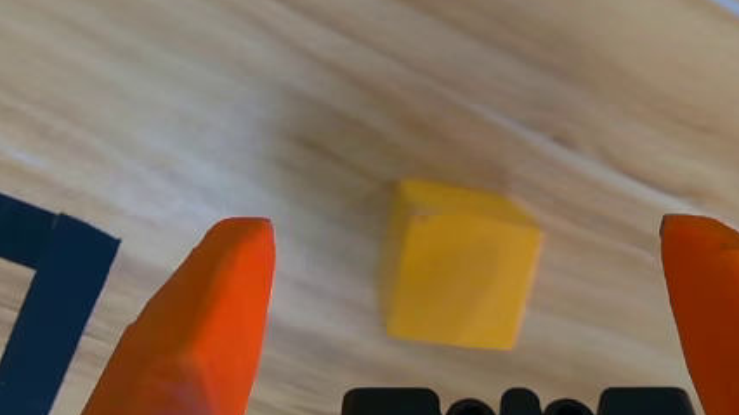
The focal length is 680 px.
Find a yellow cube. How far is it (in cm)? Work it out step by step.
Position in the image: (460, 257)
Endpoints: (443, 343), (473, 191)
Size in pixels = sqrt((473 - 443)^2 + (343 - 191)^2) = 155 px
True size: about 4.8 cm
Depth = focal length * true size / size in pixels = 680 * 4.8 / 155 = 21.1 cm
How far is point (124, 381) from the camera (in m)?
0.094
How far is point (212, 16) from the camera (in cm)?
20.2
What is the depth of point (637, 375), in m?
0.257
